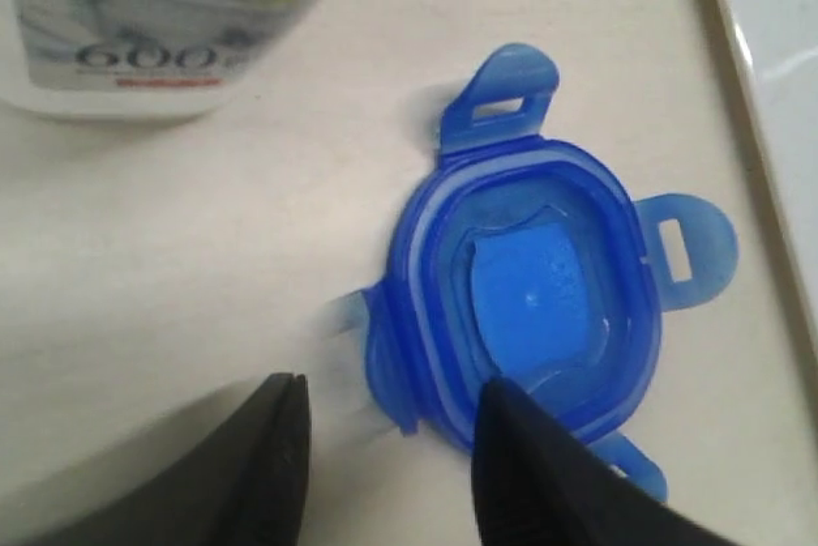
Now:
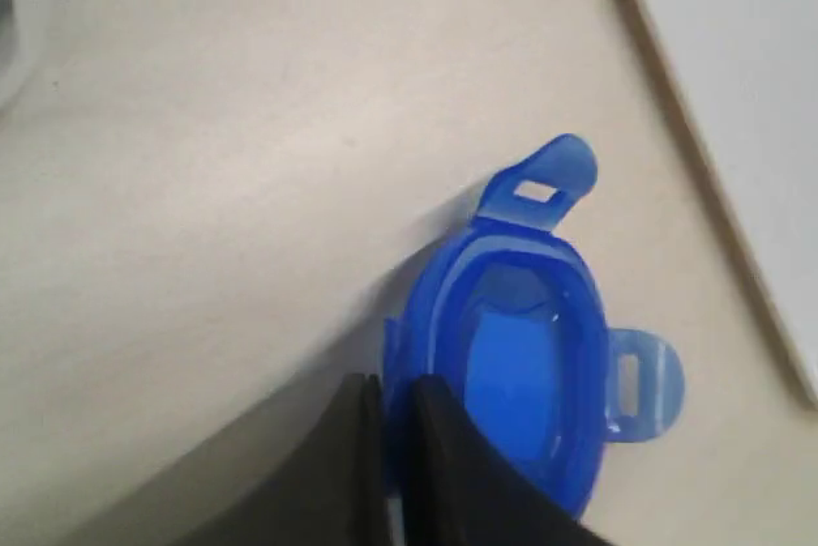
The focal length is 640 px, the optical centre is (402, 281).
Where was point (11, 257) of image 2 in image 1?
[194, 245]
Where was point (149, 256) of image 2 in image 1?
[306, 270]
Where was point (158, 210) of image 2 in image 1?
[322, 230]
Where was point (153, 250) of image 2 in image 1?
[310, 264]
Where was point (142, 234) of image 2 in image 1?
[305, 248]
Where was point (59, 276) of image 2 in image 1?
[230, 271]
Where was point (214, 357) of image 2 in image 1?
[341, 375]
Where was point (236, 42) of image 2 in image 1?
[416, 96]
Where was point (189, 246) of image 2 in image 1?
[341, 268]
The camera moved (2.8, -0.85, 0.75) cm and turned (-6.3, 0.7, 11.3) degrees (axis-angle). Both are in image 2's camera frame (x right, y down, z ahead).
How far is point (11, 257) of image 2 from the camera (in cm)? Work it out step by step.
Same point in image 1: (194, 245)
Lens distortion: small
Corrected for the turn = (194, 245) rotated by (6.3, -0.7, -11.3) degrees = (173, 217)
Shift in x = 173 - 11 = 162 px
Pixels from centre = 173 - 402 = -229 px
Depth = (focal length · move right - pixels from centre · move ahead) / shift = (640 · 2.8 - (-229) · 0.75) / 162 = (1792 - (-171.75)) / 162 = 1963.75 / 162 = 12.1 cm
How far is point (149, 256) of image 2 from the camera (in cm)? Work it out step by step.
Same point in image 1: (306, 270)
Lens distortion: small
Corrected for the turn = (306, 270) rotated by (6.3, -0.7, -11.3) degrees = (290, 220)
Shift in x = 290 - 149 = 141 px
Pixels from centre = 290 - 402 = -112 px
Depth = (focal length · move right - pixels from centre · move ahead) / shift = (640 · 2.8 - (-112) · 0.75) / 141 = (1792 - (-84)) / 141 = 1876 / 141 = 13.3 cm
